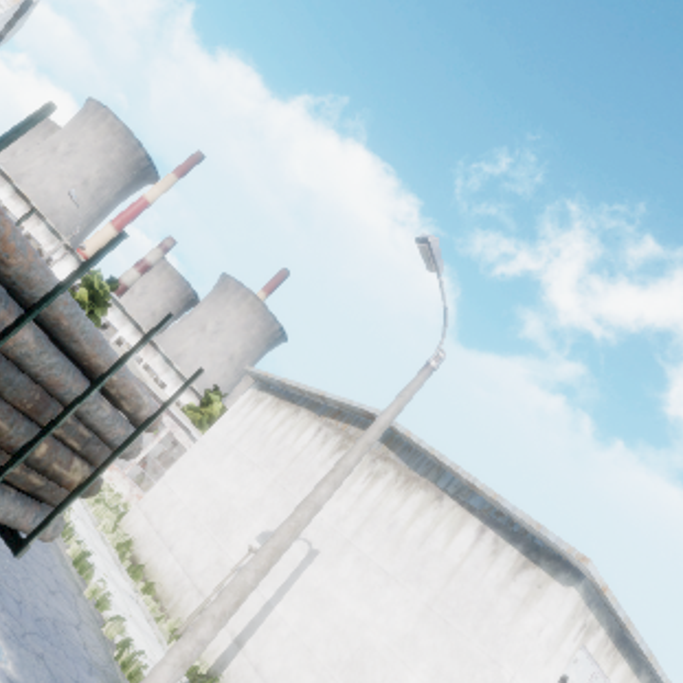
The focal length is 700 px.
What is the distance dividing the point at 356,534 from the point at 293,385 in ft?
24.6

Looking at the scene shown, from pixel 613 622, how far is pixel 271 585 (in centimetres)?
920

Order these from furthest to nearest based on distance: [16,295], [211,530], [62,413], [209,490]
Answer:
[209,490], [211,530], [62,413], [16,295]

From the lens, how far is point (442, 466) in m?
21.3

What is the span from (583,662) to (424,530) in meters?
11.1

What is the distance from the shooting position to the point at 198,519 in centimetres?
2585

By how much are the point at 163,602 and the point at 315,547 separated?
5.68 metres

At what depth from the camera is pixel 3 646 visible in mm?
10660

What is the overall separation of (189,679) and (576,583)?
9516 mm

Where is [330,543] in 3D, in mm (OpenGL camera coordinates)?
(-419, -5633, -21771)

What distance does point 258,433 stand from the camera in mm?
27590

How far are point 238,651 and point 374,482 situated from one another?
19.4 feet

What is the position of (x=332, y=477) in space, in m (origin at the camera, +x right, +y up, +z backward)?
(-0.24, -2.61, -14.96)

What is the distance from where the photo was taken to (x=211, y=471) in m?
27.5

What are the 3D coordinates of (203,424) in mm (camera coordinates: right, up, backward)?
(-11447, -6300, -58509)

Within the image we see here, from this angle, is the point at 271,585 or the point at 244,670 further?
the point at 271,585

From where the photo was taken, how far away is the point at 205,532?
990 inches

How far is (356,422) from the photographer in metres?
24.9

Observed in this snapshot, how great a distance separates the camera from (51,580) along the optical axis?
1549 centimetres

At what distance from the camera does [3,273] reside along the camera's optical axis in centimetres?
467

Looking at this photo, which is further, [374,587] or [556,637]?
[374,587]

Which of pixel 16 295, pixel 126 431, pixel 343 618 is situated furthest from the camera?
pixel 343 618

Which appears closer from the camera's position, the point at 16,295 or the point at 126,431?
the point at 16,295
